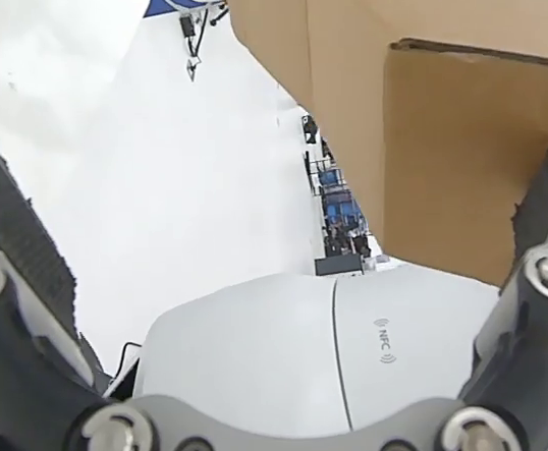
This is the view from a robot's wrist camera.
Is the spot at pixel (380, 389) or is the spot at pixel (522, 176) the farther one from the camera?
The spot at pixel (380, 389) is farther.
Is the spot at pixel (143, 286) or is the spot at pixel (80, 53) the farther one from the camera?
The spot at pixel (143, 286) is farther.
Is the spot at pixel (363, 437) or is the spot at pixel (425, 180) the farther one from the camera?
The spot at pixel (425, 180) is farther.
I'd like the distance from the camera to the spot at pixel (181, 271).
107.3 in, roughly.
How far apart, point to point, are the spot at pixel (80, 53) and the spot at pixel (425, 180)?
roughly 16.0 in
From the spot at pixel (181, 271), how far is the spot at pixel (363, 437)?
approx 106.8 in
